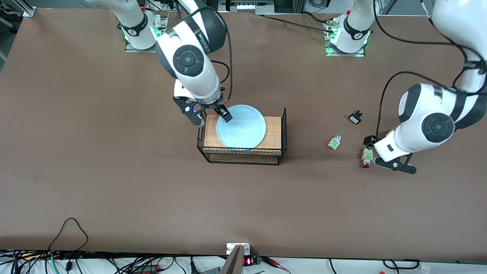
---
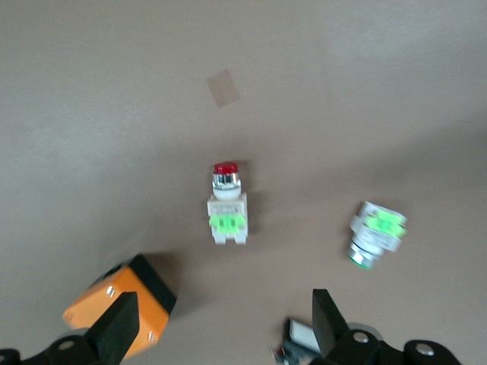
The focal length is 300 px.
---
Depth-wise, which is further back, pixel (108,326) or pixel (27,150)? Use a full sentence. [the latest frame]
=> Between pixel (108,326) and pixel (27,150), the greater distance from the camera belongs to pixel (27,150).
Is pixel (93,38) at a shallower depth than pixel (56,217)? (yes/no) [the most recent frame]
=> yes
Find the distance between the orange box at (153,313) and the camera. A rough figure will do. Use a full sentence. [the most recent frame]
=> The orange box at (153,313) sits 31 cm from the camera.
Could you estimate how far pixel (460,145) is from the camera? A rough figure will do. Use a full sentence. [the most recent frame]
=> Measured from the camera, pixel (460,145) is 28 cm away.
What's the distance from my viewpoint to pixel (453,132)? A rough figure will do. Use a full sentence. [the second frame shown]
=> The z-distance from the camera to pixel (453,132) is 28 cm.
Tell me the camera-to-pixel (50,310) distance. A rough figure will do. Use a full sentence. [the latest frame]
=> Pixel (50,310) lies at roughly 38 cm from the camera.
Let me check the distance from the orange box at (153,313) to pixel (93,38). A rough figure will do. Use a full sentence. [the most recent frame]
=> The 3D distance between the orange box at (153,313) and pixel (93,38) comes to 28 cm.
